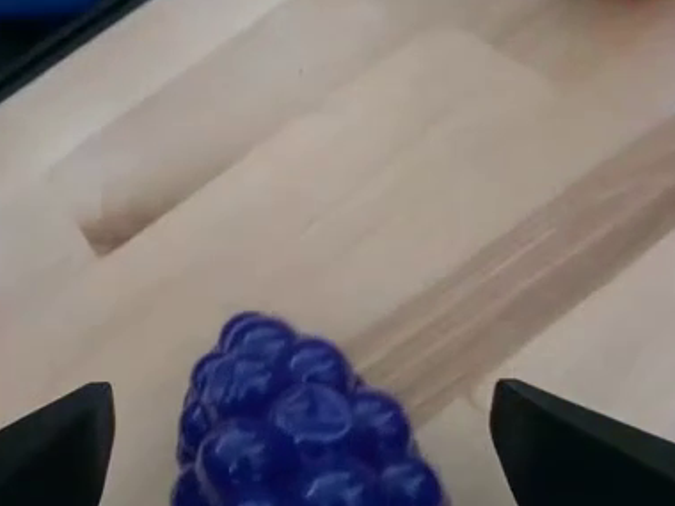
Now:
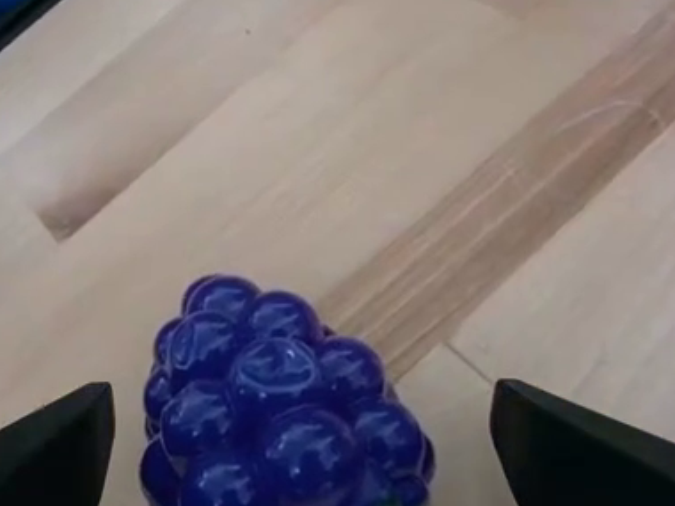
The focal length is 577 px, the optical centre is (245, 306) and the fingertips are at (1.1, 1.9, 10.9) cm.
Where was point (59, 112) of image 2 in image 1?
[112, 128]
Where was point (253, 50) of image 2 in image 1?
[303, 90]
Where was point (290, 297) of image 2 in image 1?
[327, 345]
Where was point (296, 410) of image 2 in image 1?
[330, 457]
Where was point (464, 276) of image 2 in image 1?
[493, 331]
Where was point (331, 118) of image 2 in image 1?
[374, 164]
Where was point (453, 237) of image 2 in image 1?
[486, 291]
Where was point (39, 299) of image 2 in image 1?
[77, 309]
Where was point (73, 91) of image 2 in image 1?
[126, 109]
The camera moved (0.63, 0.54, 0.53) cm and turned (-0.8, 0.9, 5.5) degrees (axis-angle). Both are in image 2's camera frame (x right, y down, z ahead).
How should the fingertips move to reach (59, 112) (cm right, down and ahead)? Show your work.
In image 1: (112, 128)
Lens distortion: small
With the camera's turn undone = (112, 128) rotated by (0.8, -0.9, -5.5) degrees = (85, 133)
Parallax in x = 85 - 59 = 26 px
Pixels from centre = 85 - 245 = -160 px
Depth = (focal length * move right - pixels from centre * move ahead) / parallax = (577 * 0.63 - (-160) * 0.53) / 26 = (363.51 - (-84.8)) / 26 = 448.31 / 26 = 17.2 cm
Right of the camera = (x - centre x) * depth / focal length = (59 - 245) * 17.2 / 577 = -5.5 cm
Down from the camera = (y - centre y) * depth / focal length = (112 - 306) * 17.2 / 577 = -5.8 cm
Offset = (right, down, depth) - fingertips = (-5.5, -5.8, 17.2) - (1.1, 1.9, 10.9) = (-6.6, -7.7, 6.3) cm
Between the fingers? no
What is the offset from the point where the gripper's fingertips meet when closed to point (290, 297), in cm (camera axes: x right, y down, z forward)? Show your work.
In image 1: (327, 345)
Lens distortion: small
With the camera's turn undone = (327, 345) rotated by (0.8, -0.9, -5.5) degrees = (321, 329)
Parallax in y = 329 - 297 = 32 px
Pixels from centre = 329 - 306 = 23 px
Depth = (focal length * move down - pixels from centre * move ahead) / parallax = (577 * 0.54 - 23 * 0.53) / 32 = (311.58 - 12.19) / 32 = 299.39 / 32 = 9.4 cm
Right of the camera = (x - centre x) * depth / focal length = (290 - 245) * 9.4 / 577 = 0.7 cm
Down from the camera = (y - centre y) * depth / focal length = (297 - 306) * 9.4 / 577 = -0.1 cm
Offset = (right, down, depth) - fingertips = (0.7, -0.1, 9.4) - (1.1, 1.9, 10.9) = (-0.4, -2.0, -1.5) cm
Between the fingers? no
